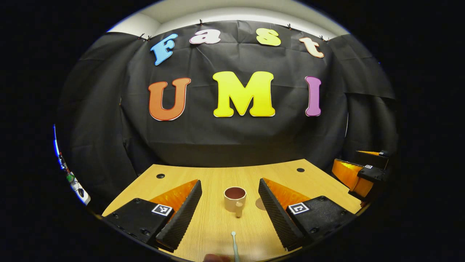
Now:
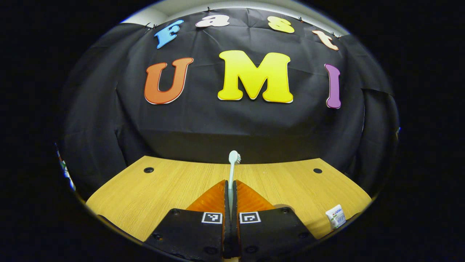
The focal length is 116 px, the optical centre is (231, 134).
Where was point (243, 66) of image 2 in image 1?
[233, 87]
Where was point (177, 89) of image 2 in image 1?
[179, 108]
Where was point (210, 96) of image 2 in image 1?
[207, 114]
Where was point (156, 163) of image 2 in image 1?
[165, 170]
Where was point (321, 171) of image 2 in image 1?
[303, 170]
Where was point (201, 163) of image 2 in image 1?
[203, 168]
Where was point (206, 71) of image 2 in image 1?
[203, 91]
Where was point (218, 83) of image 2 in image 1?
[213, 102]
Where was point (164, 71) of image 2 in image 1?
[166, 91]
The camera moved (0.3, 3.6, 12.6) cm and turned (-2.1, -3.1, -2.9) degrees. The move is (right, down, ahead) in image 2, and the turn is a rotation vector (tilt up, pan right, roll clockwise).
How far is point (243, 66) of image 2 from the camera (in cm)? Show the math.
Match in image 1: (233, 87)
Lens distortion: too large to triangulate
Depth by eye ≈ 42.4 cm
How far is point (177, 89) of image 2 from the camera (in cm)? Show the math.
Match in image 1: (179, 108)
Lens distortion: too large to triangulate
Depth by eye ≈ 44.9 cm
